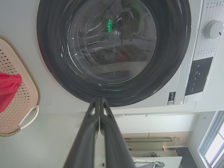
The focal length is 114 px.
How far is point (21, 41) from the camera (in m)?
0.389
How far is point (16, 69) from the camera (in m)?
0.394
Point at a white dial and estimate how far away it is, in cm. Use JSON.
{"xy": [214, 29], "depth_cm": 30.8}
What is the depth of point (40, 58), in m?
0.417
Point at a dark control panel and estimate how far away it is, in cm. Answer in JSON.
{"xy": [198, 75], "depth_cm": 38.8}
